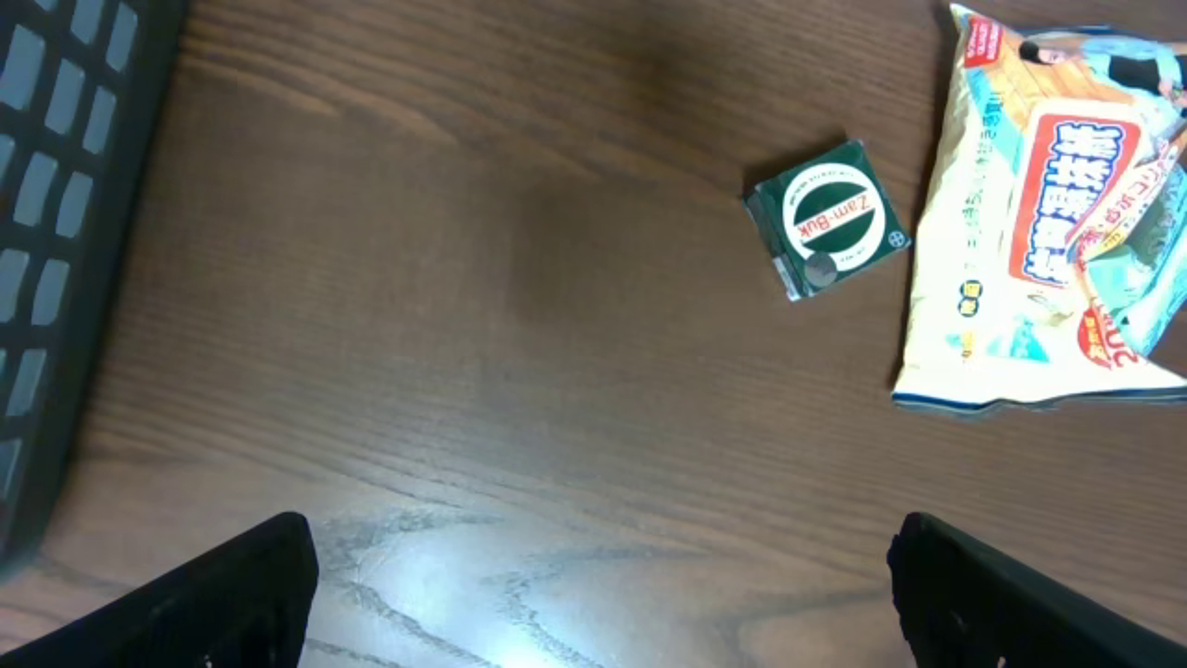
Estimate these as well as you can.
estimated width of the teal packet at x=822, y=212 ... 65 millimeters
